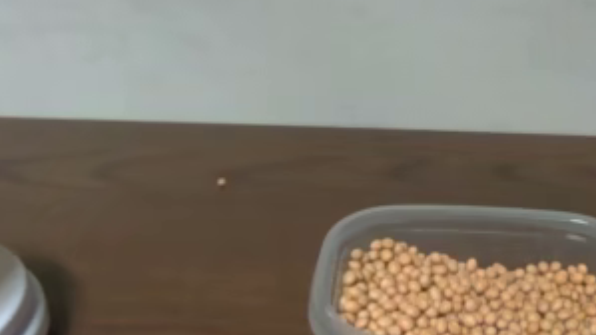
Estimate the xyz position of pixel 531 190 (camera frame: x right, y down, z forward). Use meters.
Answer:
(0.186, 0.018, 0.498)

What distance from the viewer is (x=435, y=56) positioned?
0.590 metres

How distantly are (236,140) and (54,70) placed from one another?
0.181m

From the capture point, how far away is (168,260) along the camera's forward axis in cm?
43.7

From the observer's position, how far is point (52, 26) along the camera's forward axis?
623mm

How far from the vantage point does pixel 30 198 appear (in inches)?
20.78

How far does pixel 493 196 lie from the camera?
492mm

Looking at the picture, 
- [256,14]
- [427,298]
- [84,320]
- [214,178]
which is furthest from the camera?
[256,14]

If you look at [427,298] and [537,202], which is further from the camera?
[537,202]

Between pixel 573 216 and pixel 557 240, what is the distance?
0.015 meters

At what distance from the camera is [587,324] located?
277 millimetres

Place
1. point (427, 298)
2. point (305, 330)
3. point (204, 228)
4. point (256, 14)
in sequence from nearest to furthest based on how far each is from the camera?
point (427, 298) → point (305, 330) → point (204, 228) → point (256, 14)

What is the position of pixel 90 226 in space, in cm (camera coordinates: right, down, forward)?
(-14.6, 4.3, 48.4)

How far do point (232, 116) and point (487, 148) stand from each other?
24.3cm

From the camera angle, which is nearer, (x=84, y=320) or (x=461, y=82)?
(x=84, y=320)

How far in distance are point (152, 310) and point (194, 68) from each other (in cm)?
29.0

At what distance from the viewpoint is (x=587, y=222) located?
0.319 m

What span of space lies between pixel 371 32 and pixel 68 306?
1.124 feet

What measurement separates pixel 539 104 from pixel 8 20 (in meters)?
0.486

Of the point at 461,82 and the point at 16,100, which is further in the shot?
the point at 16,100

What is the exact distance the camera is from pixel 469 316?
278 millimetres

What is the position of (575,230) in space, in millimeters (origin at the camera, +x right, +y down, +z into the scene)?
(144, 32, 319)

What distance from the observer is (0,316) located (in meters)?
0.336
